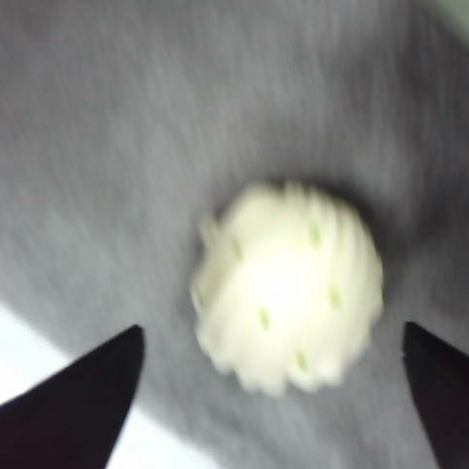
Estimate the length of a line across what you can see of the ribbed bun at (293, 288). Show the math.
Real span: about 5.6 cm
Edges: (192, 295), (383, 282)
Span in the image = sqrt((383 - 192)^2 + (295 - 282)^2) = 191 px
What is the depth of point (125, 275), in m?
0.145
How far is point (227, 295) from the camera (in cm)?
11.8
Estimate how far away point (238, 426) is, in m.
0.153
